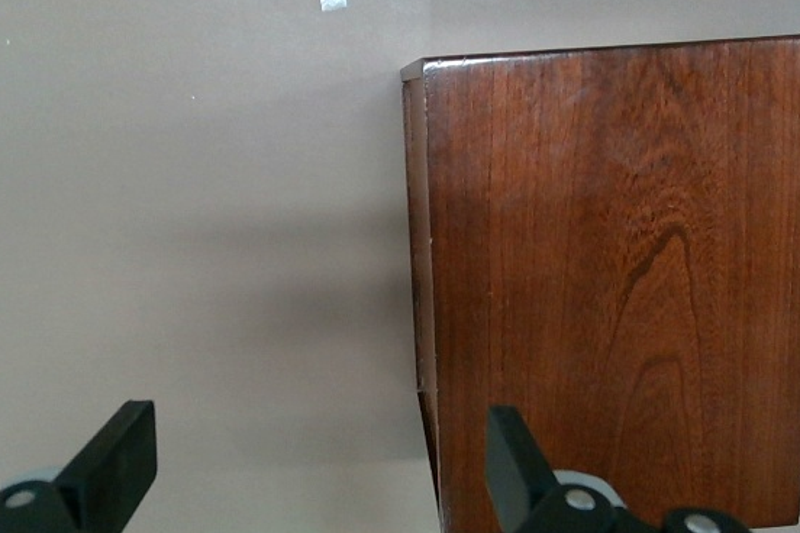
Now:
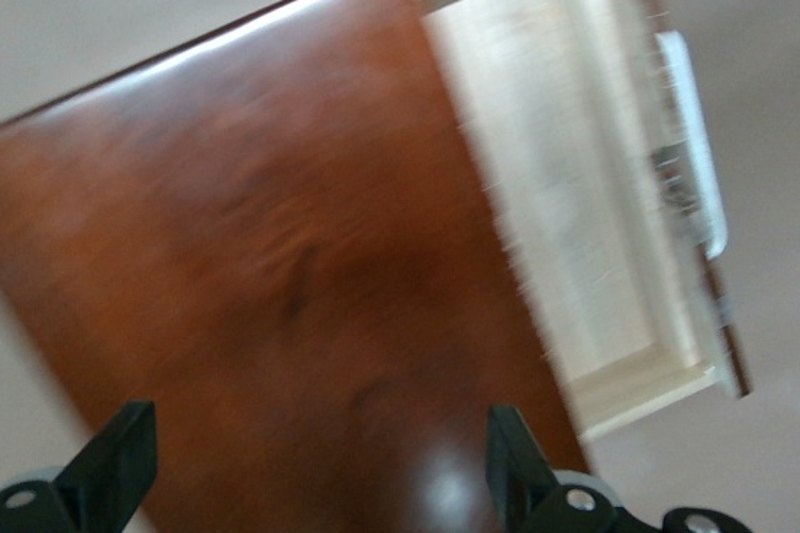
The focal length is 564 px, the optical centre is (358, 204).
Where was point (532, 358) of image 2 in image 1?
[798, 381]
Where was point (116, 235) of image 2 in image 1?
[544, 166]
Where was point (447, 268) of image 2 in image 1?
[767, 283]
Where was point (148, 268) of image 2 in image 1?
[553, 200]
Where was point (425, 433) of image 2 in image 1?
[687, 411]
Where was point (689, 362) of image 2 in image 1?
out of view
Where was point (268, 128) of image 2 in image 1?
[691, 127]
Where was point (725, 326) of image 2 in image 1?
out of view
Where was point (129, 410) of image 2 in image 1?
on the gripper
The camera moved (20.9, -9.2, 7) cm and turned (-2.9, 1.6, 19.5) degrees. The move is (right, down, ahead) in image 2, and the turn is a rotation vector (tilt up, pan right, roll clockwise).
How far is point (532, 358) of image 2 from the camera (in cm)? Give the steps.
Same point in image 1: (798, 381)
Lens distortion: small
With the camera's turn undone = (798, 381) rotated by (2.9, -1.6, -19.5) degrees = (798, 198)
Shift in x = 798 - 532 = 266 px
Pixels from centre = 798 - 358 = 440 px
Depth = (focal length * move right - pixels from centre * move ahead) / shift = (564 * 20.9 - 440 * 7) / 266 = (11787.6 - 3080) / 266 = 8707.6 / 266 = 32.7 cm
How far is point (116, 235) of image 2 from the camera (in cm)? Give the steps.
Same point in image 1: (544, 166)
Lens distortion: small
With the camera's turn undone = (544, 166) rotated by (2.9, -1.6, -19.5) degrees = (500, 81)
Shift in x = 500 - 116 = 384 px
Pixels from centre = 500 - 358 = 142 px
Depth = (focal length * move right - pixels from centre * move ahead) / shift = (564 * 20.9 - 142 * 7) / 384 = (11787.6 - 994) / 384 = 10793.6 / 384 = 28.1 cm
